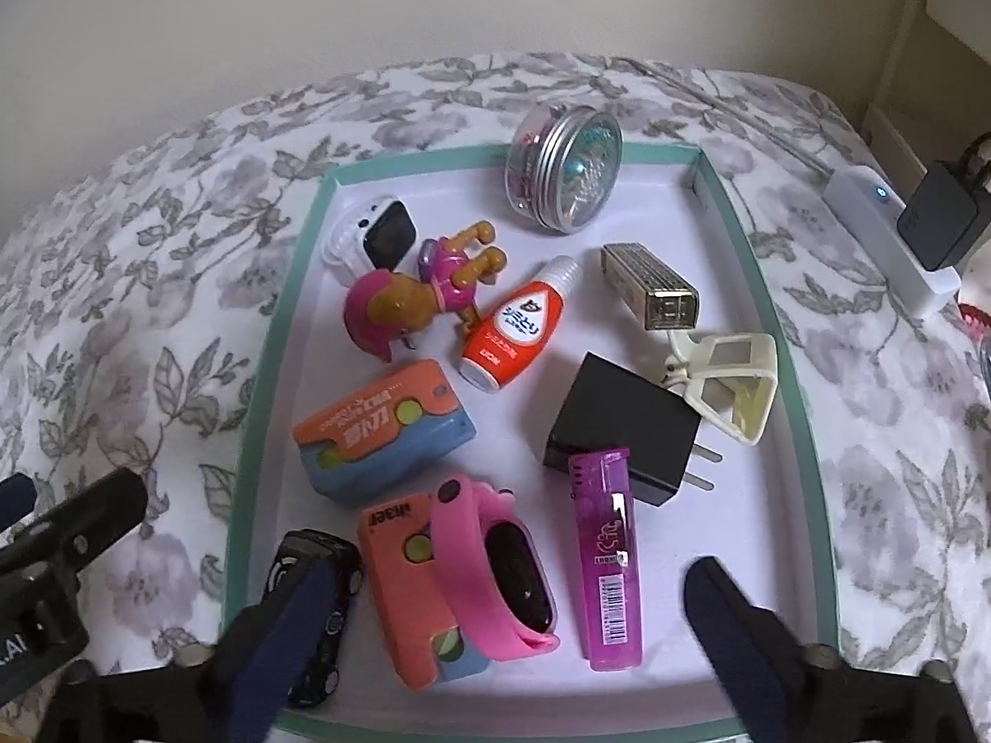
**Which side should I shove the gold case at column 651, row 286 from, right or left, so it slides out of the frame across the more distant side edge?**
Right.

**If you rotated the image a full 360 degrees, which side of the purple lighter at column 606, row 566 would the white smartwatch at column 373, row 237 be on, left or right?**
Left.

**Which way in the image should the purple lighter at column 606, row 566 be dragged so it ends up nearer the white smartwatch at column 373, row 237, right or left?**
Left.

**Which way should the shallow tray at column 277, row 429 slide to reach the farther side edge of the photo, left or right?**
Right.

